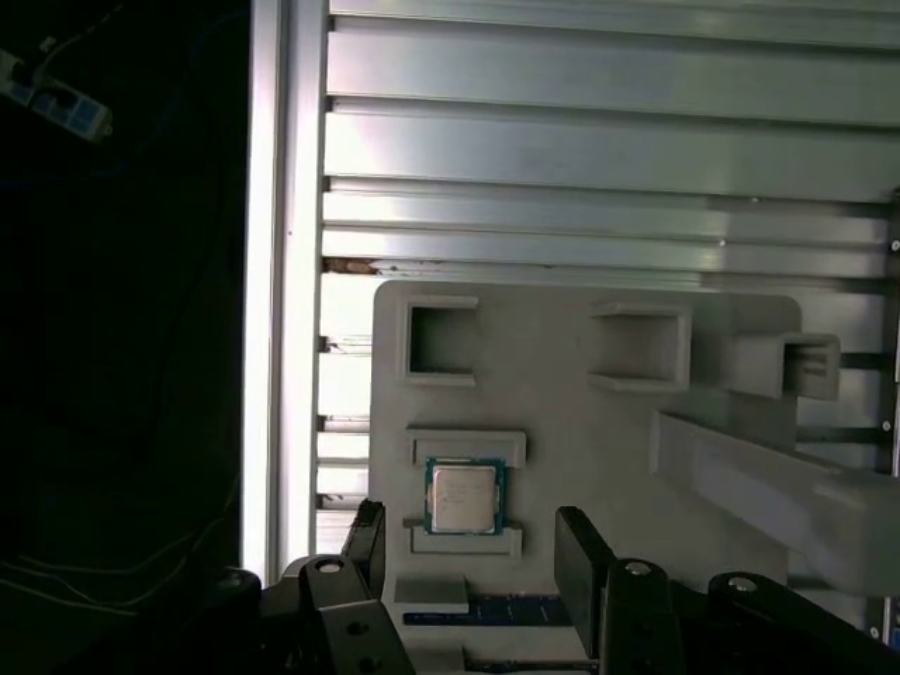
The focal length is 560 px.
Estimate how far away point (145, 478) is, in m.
1.110
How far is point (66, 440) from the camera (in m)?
1.101
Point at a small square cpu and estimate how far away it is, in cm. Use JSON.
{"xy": [464, 488], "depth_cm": 26.4}
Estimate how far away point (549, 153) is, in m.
0.281
